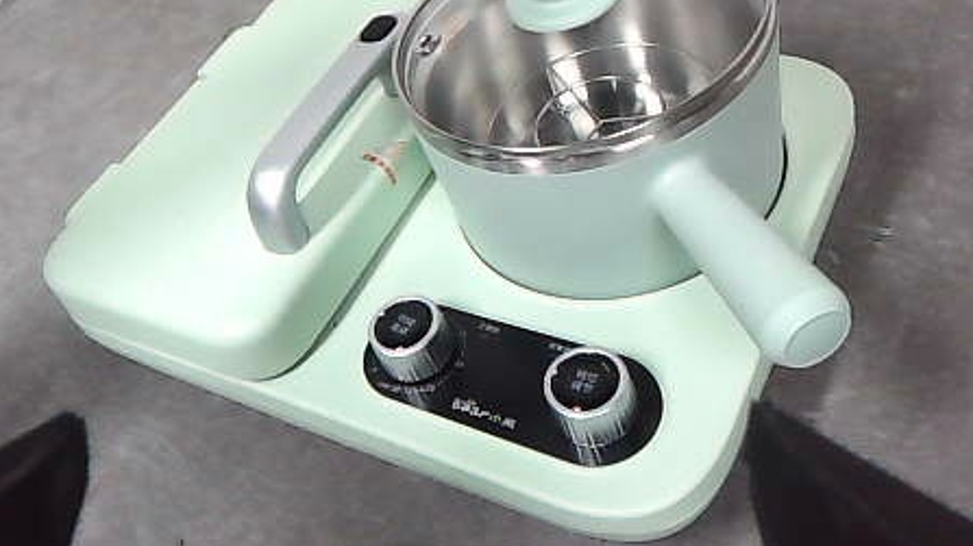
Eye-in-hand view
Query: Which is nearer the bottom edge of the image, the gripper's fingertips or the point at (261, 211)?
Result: The gripper's fingertips
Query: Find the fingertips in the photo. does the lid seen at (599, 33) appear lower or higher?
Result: Higher
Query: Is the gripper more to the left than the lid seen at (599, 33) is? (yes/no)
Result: Yes
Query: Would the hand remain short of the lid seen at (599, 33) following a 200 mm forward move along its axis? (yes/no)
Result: Yes
